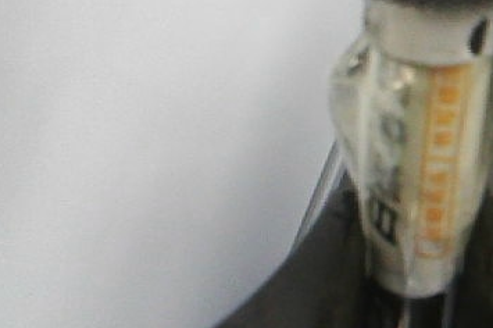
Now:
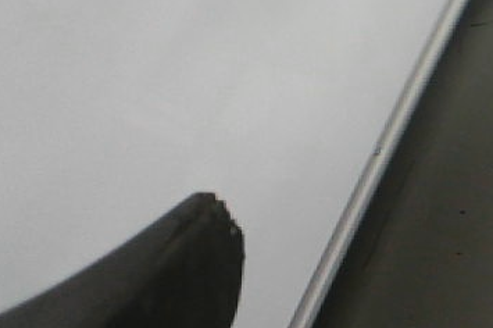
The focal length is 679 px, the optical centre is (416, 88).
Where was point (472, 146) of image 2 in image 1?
out of view
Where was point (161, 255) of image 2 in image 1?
on the gripper
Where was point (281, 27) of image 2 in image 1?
out of view
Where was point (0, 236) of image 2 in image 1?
out of view
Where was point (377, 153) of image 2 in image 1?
out of view
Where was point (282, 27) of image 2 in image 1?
out of view
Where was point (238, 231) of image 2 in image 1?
on the gripper
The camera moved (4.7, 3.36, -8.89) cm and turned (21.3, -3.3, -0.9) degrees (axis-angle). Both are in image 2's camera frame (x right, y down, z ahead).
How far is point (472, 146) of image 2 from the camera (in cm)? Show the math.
Match in image 1: out of view, so can't triangulate
Depth ≈ 117.0 cm
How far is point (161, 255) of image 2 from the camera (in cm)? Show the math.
Match in image 1: it moves with the camera, so can't triangulate
Depth ≈ 9.2 cm
